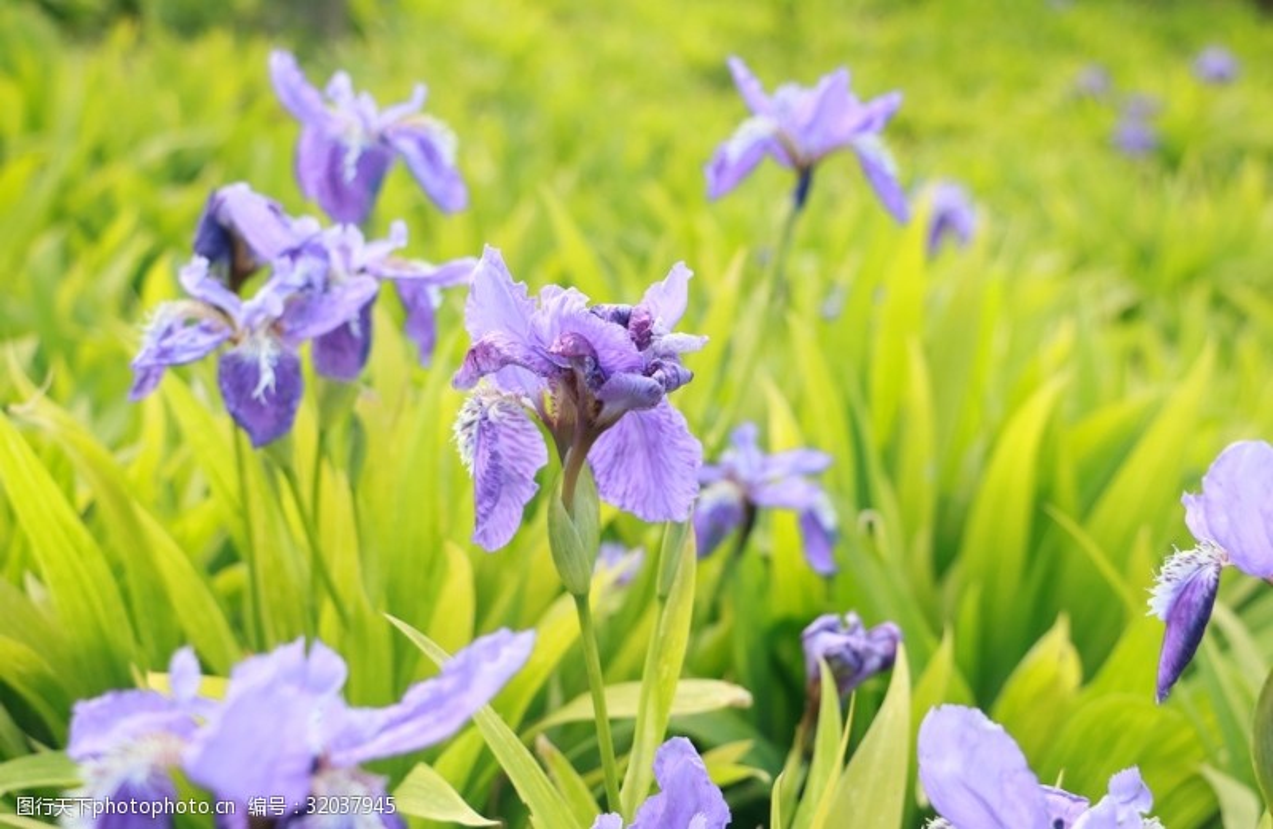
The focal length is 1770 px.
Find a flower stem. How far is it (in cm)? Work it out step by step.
Position in the image: (599, 700)
Edges: (583, 594), (616, 810)
Size in pixels = sqrt((616 - 583)**2 + (810 - 594)**2) = 219 px
Physical size ~ 6.3 cm
Distance = focal length * physical size / size in pixels = 1770 * 6.3 / 219 = 50.9 cm
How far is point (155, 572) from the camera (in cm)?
69.1
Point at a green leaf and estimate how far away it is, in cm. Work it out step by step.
Position in the image: (662, 672)
Edges: (630, 812), (688, 532)
Size in pixels = sqrt((688 - 630)**2 + (812 - 532)**2) = 286 px
Physical size ~ 9.0 cm
Distance = focal length * physical size / size in pixels = 1770 * 9.0 / 286 = 55.7 cm
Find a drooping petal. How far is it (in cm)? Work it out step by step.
Position in the image: (433, 702)
Edges: (331, 762), (533, 640)
Size in pixels = sqrt((533 - 331)**2 + (762 - 640)**2) = 236 px
Physical size ~ 5.6 cm
Distance = focal length * physical size / size in pixels = 1770 * 5.6 / 236 = 42.0 cm
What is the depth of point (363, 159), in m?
0.748
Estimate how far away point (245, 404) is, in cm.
59.3
